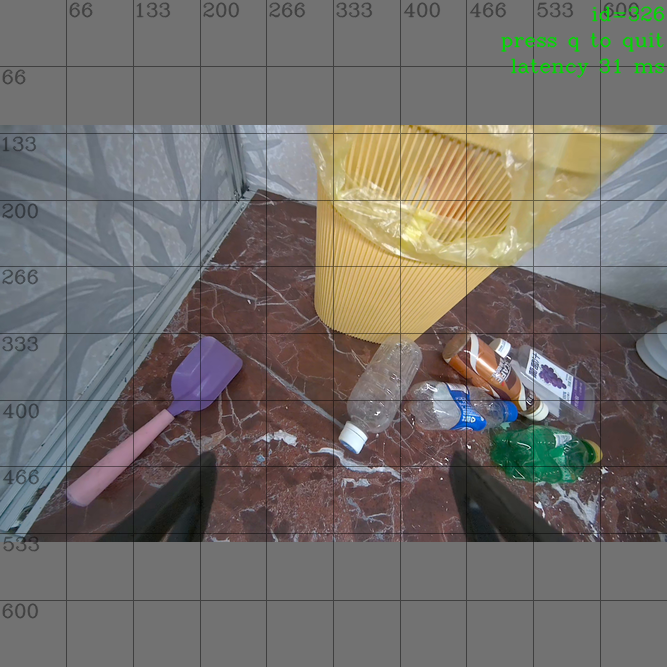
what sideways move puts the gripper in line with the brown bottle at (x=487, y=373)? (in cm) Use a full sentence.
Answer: Compared with the fingertips, the brown bottle at (x=487, y=373) sits off to the side by 23.4 centimeters right.
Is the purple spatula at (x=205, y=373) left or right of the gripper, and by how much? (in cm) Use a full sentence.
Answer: The side-to-side move that centers the gripper on the purple spatula at (x=205, y=373) is 16.7 centimeters left.
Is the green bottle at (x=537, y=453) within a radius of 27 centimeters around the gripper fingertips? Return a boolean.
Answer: false
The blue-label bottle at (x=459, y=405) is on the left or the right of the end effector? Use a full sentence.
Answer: Relative to the gripper, the blue-label bottle at (x=459, y=405) is on the right.
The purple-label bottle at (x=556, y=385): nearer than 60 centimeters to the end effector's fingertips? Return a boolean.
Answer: true
